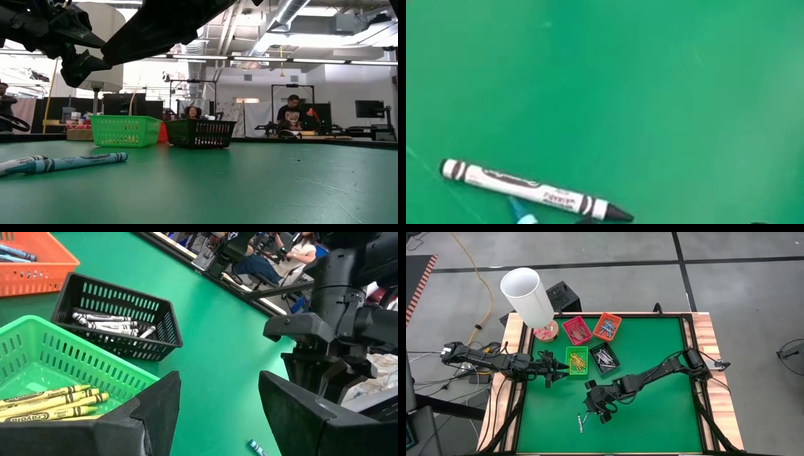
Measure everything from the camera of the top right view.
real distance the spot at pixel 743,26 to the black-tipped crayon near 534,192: 0.173m
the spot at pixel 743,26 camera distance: 0.296m
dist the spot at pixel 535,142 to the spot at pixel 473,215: 0.047m
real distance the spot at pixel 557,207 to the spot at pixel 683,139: 0.077m
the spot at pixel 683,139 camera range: 0.245m
